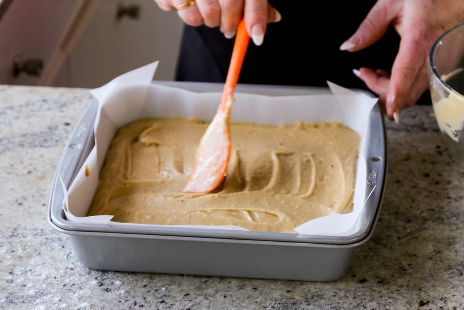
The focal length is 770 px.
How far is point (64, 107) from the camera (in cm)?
85.5
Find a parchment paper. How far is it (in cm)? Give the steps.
Location: (203, 105)
Edge pixels: (96, 131), (365, 135)
Span in pixels = √((365 - 96)² + (135 - 131)²) = 269 px
Real span ≈ 27.7 cm
Distance from the camera = focal length · real span / span in pixels = 770 · 27.7 / 269 = 79.3 cm
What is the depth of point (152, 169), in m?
0.752
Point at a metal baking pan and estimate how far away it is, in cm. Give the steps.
Location: (215, 241)
Edge pixels: (50, 223), (377, 216)
Span in pixels = √((377 - 50)² + (223 - 216)²) = 327 px
Real span ≈ 27.4 cm
Distance from the camera = focal length · real span / span in pixels = 770 · 27.4 / 327 = 64.5 cm
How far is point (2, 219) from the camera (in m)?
0.717
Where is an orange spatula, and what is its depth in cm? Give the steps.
Location: (218, 128)
Edge pixels: (202, 191), (243, 20)
Span in pixels = √((243 - 202)² + (191 - 20)²) = 176 px
Real span ≈ 16.9 cm
Distance from the camera = focal length · real span / span in pixels = 770 · 16.9 / 176 = 73.9 cm
